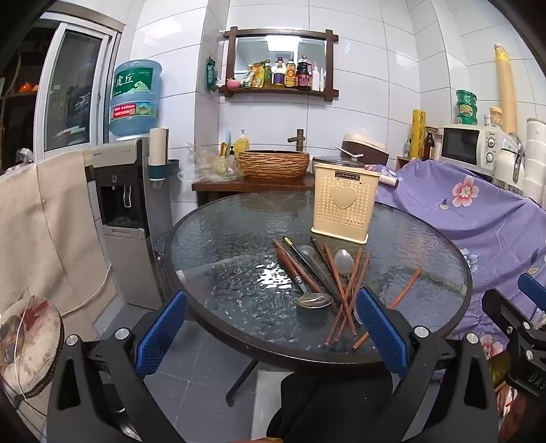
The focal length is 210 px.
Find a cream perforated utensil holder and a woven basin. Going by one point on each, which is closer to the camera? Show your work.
Cream perforated utensil holder: pixel (344, 191), depth: about 41.4 cm
Woven basin: pixel (266, 165), depth: about 96.4 cm
Depths: 41.4 < 96.4
Closer: cream perforated utensil holder
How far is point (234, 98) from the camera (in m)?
1.194
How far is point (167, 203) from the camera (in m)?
1.052
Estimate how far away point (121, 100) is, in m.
0.623
